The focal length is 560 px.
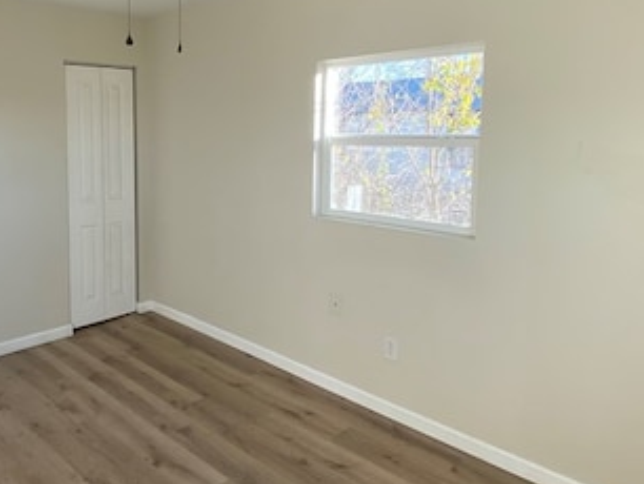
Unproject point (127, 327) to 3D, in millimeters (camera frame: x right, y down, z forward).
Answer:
(-1543, 669, 4271)

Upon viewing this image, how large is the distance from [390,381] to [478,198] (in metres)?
1.12

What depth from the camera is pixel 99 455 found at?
8.79 ft

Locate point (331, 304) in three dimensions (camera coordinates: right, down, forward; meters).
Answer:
(0.02, 0.35, 3.46)

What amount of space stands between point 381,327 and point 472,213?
2.64 ft

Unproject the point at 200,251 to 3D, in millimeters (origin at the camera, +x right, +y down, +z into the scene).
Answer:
(-925, 64, 4133)

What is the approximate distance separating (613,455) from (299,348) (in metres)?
1.61

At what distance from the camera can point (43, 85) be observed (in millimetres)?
3518

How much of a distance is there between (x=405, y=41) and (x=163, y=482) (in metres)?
2.41

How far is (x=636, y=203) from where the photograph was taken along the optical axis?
251 centimetres

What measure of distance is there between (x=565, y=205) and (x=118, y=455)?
7.59 feet

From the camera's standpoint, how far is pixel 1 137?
11.0 feet

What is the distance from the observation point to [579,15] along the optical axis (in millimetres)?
2474

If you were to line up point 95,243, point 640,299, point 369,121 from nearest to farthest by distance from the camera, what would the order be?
point 640,299 < point 369,121 < point 95,243

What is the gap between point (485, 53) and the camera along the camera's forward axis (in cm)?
271

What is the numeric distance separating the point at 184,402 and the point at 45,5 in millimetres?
2805

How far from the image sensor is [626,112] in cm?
246

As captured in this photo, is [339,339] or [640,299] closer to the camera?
[640,299]

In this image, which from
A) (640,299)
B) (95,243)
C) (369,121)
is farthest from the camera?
(95,243)

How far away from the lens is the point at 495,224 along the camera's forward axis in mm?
2821

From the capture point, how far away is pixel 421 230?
9.99ft

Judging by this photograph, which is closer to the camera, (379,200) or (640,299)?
(640,299)

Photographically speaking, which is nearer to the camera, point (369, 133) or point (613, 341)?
point (613, 341)
